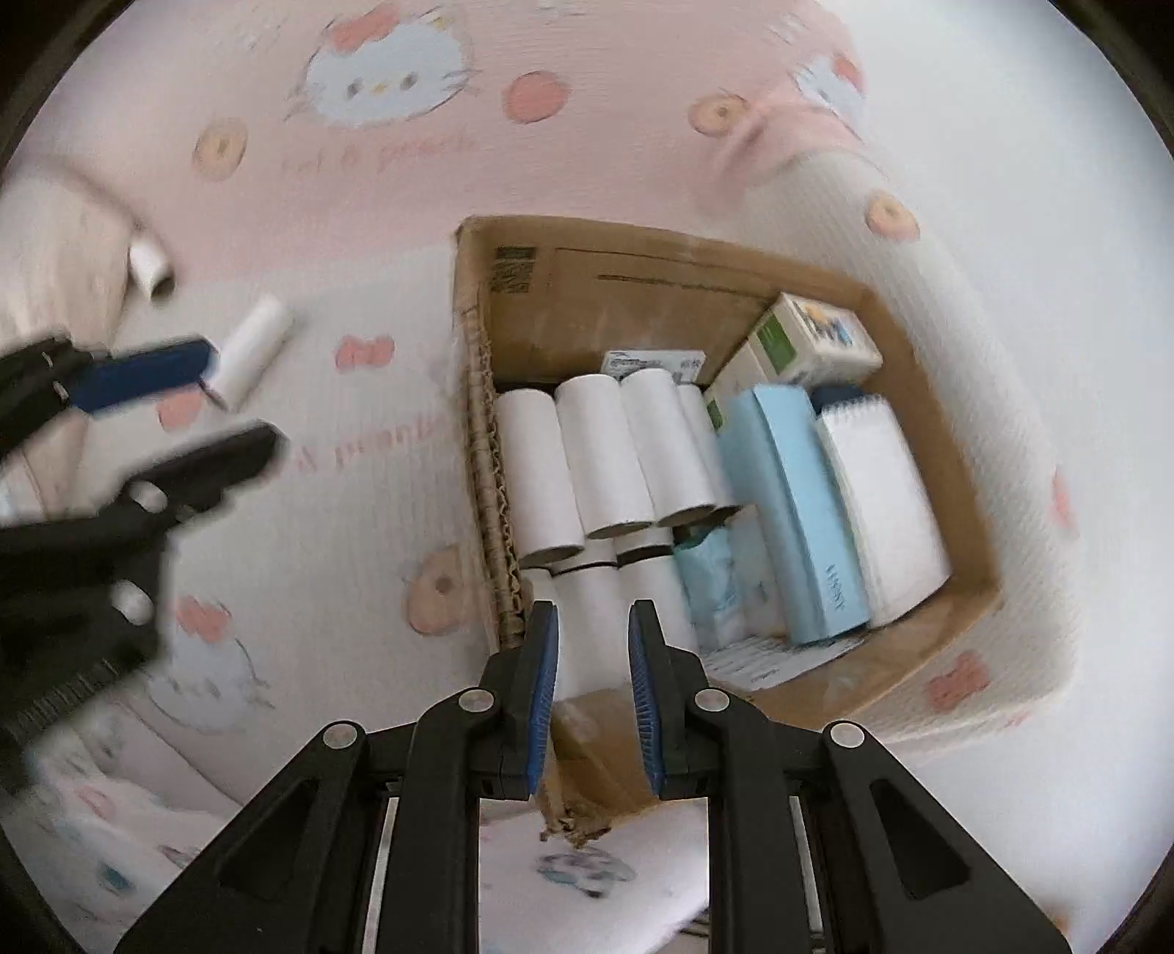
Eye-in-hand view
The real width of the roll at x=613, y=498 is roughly 1.6in.
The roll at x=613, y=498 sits 9.8in from the camera.
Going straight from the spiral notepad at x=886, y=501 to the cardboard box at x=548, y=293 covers 8.9in.
